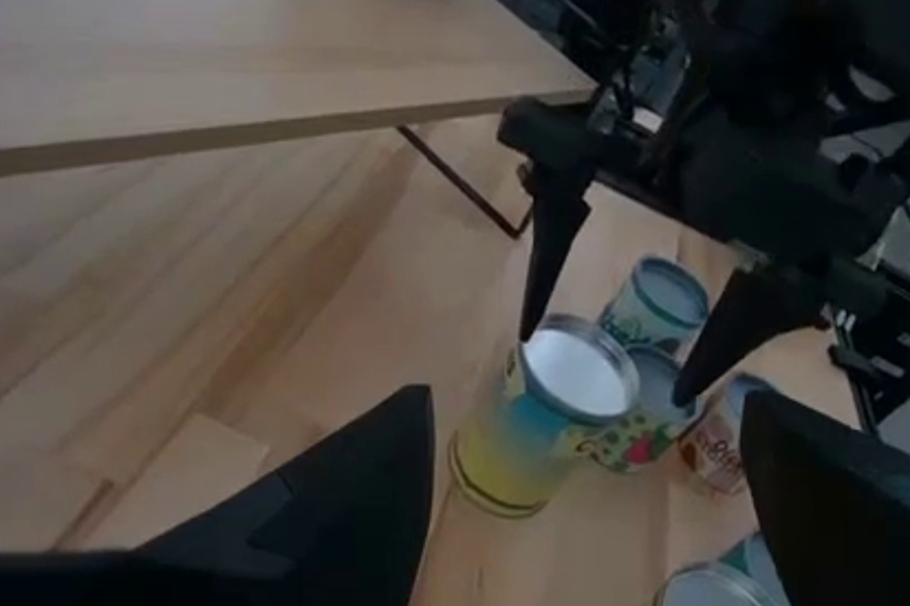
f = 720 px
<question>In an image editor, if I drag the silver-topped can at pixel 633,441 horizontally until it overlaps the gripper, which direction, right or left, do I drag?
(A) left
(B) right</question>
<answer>(A)</answer>
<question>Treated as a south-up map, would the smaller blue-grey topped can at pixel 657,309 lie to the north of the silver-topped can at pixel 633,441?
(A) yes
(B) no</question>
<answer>(B)</answer>
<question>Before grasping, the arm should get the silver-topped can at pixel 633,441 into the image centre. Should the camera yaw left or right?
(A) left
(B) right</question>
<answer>(B)</answer>
